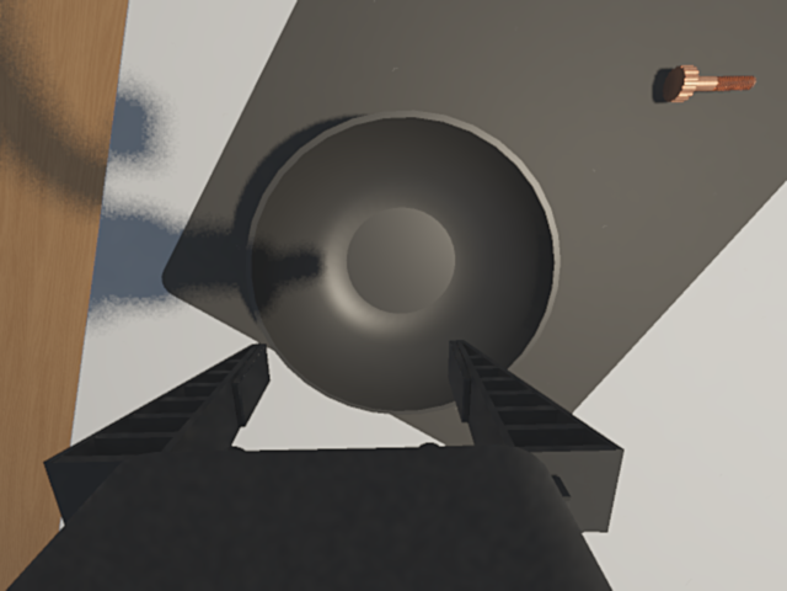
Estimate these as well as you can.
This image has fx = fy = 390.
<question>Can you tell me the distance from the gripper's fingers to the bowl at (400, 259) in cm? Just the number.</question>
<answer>14.0</answer>
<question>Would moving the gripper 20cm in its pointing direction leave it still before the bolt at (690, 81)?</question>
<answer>No.</answer>
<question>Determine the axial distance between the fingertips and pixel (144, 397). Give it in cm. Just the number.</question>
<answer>14.5</answer>
